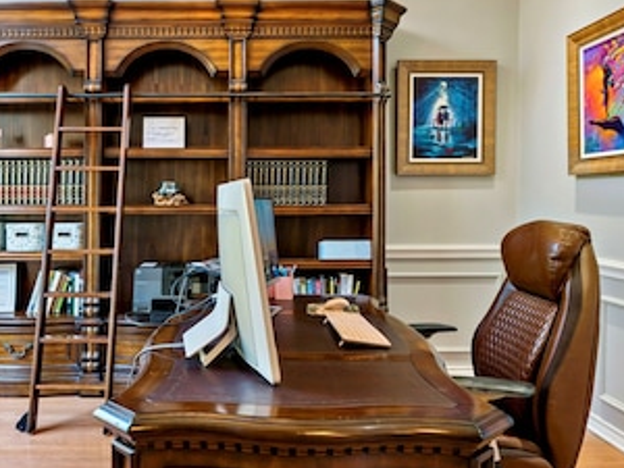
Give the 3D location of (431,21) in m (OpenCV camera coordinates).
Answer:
(0.74, -1.35, 3.92)

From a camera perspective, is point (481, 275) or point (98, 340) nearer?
point (98, 340)

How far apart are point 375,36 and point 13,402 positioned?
9.79 feet

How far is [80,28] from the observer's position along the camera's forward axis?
3.39 m

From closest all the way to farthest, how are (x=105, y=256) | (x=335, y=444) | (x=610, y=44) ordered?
(x=335, y=444) < (x=610, y=44) < (x=105, y=256)

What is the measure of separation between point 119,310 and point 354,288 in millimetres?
1452

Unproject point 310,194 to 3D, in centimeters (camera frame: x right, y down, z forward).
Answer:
(-2, -24, 367)

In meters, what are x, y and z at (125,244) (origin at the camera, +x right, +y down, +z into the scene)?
(-1.20, 0.07, 3.73)

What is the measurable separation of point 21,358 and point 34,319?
0.25 m

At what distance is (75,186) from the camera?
3483 mm

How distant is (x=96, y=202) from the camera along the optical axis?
11.2ft

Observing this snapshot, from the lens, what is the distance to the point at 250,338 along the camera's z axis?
1336mm

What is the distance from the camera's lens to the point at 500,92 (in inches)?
157

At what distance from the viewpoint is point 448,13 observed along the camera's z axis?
3921mm

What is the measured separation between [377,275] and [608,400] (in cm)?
128

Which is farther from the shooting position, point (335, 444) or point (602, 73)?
point (602, 73)

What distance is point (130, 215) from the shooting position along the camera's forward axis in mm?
3693

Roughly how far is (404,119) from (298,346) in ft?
8.38

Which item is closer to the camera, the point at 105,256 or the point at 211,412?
the point at 211,412

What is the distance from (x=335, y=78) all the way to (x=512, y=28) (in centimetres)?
116

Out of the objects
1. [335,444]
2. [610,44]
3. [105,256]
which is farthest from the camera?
[105,256]

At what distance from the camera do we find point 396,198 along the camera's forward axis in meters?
3.95

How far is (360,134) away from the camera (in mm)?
3852
